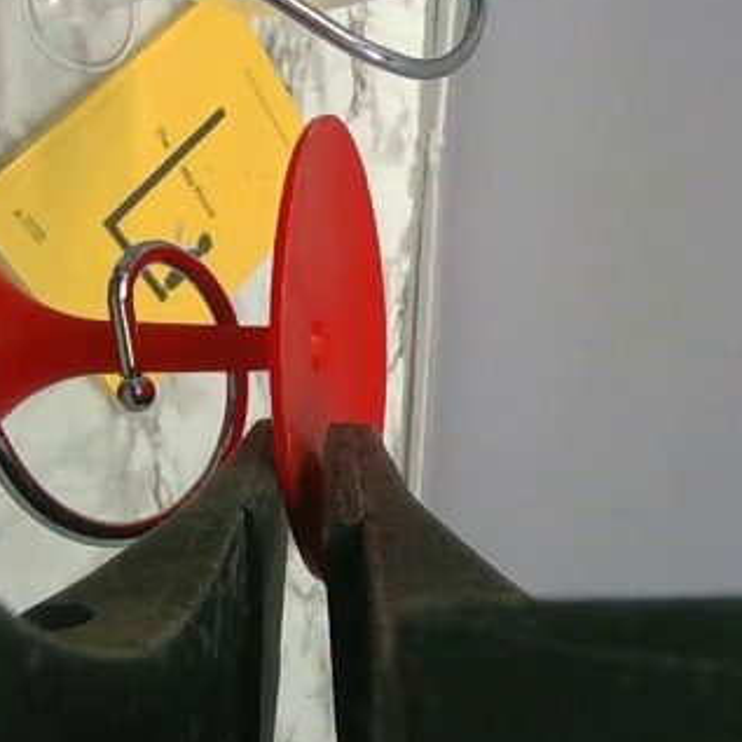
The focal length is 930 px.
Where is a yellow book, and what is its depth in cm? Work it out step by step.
Location: (174, 155)
Edge pixels: (89, 97), (241, 280)
Apparent span = sqrt((241 - 89)**2 + (280 - 97)**2) = 238 px
Physical span ~ 14.4 cm
Depth = focal length * physical span / apparent span = 930 * 14.4 / 238 = 56.3 cm
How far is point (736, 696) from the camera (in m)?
0.03
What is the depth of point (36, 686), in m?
0.04
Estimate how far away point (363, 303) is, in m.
0.17
